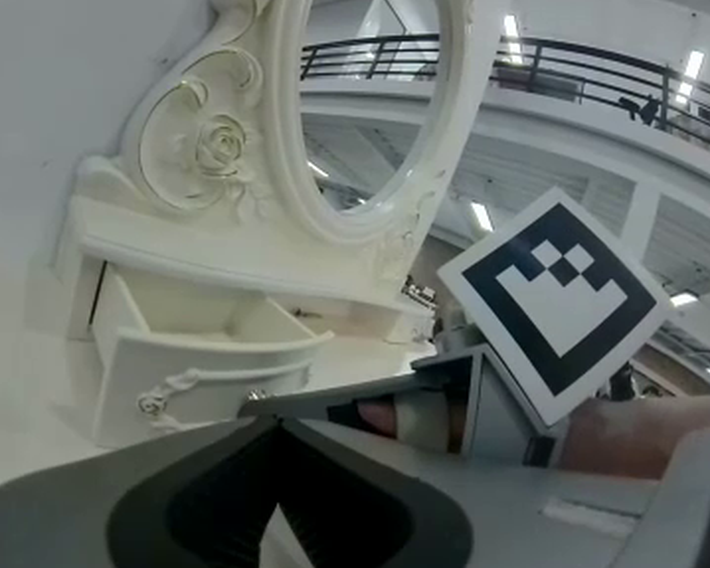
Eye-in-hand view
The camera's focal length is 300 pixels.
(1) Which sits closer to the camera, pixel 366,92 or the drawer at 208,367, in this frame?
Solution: drawer at 208,367
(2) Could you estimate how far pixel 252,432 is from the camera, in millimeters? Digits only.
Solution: 88
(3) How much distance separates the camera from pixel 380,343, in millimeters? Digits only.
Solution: 636
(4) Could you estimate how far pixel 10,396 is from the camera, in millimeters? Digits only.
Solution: 90
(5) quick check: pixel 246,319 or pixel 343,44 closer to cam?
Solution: pixel 246,319
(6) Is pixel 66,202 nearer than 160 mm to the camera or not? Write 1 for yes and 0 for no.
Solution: 0
